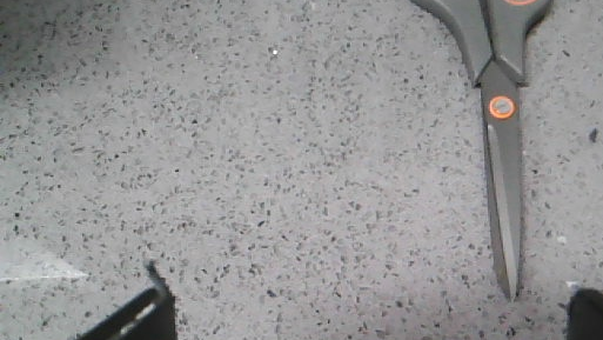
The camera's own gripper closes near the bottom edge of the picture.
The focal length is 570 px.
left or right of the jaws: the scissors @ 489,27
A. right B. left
A
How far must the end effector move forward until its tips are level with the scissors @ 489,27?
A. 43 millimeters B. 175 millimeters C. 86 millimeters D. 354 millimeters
B
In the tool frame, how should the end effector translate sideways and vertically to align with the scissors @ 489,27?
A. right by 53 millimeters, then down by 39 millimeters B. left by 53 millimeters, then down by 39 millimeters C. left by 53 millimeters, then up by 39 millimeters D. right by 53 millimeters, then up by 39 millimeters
D
